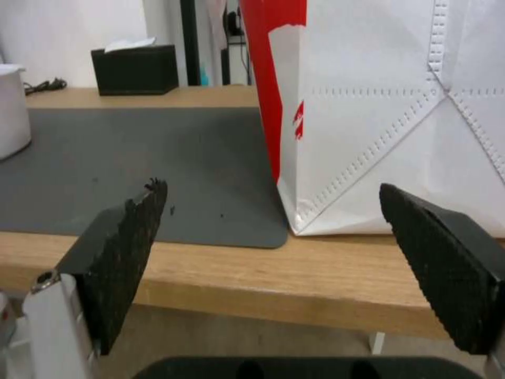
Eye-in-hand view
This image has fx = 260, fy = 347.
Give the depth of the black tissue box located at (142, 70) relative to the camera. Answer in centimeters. 70.7
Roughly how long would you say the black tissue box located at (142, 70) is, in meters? 0.227
